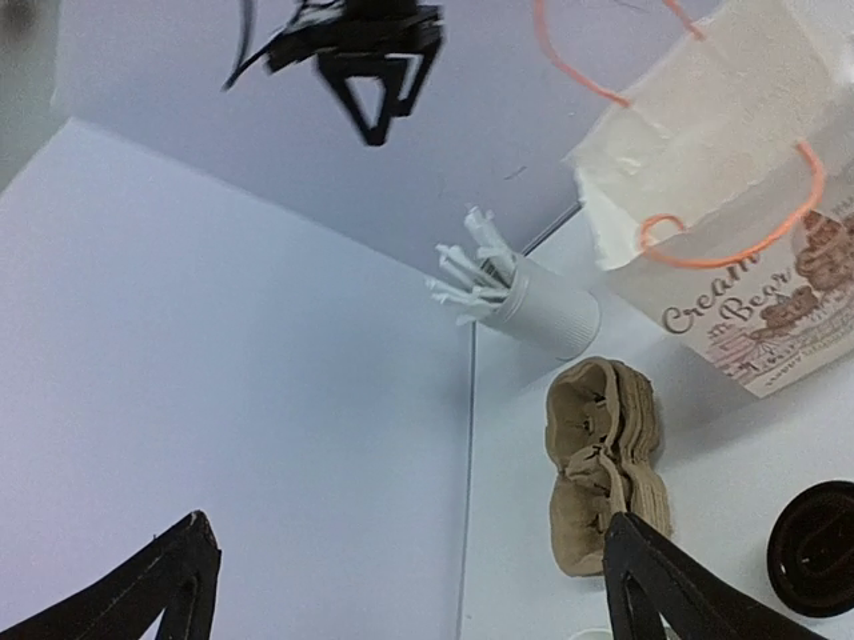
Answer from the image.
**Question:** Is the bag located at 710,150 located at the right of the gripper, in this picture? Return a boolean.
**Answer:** true

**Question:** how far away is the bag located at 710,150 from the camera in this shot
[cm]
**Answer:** 26.1 cm

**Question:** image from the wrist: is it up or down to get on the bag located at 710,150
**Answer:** up

